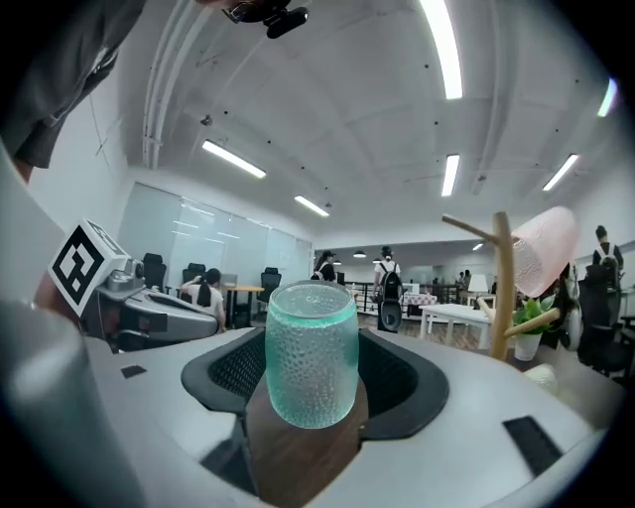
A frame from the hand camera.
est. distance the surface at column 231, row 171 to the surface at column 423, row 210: 5.16 m.
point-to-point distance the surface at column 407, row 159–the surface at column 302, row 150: 2.33 m.
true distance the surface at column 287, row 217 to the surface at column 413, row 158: 3.73 m.
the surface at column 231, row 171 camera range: 3.16 m.
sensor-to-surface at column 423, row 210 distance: 3.57 m.
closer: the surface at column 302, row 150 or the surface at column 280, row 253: The surface at column 302, row 150.
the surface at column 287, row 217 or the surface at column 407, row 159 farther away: The surface at column 287, row 217.
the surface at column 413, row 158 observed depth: 2.60 m.
